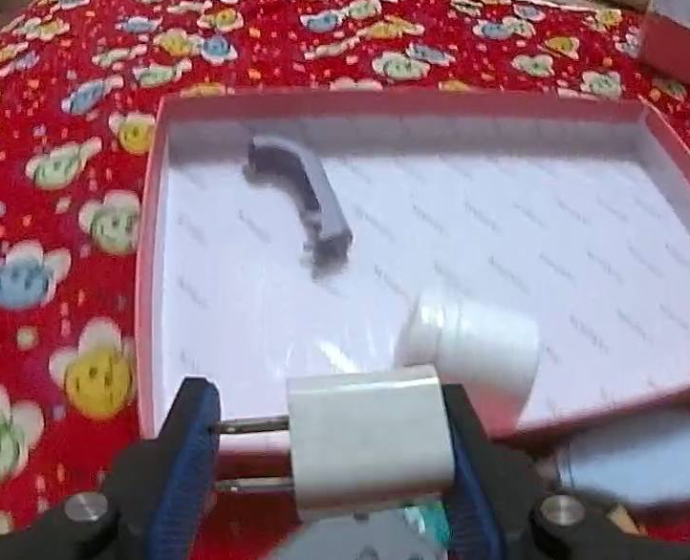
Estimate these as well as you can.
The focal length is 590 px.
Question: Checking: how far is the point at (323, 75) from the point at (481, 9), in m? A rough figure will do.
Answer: Somewhere around 0.25 m.

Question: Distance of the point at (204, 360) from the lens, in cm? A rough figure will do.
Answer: Depth: 21 cm.

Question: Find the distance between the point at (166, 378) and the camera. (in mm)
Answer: 201 mm, roughly.

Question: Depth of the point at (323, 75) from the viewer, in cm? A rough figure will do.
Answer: Approximately 36 cm.

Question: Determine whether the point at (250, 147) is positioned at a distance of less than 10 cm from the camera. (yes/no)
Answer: no

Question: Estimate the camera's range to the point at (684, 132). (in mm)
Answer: Around 378 mm.

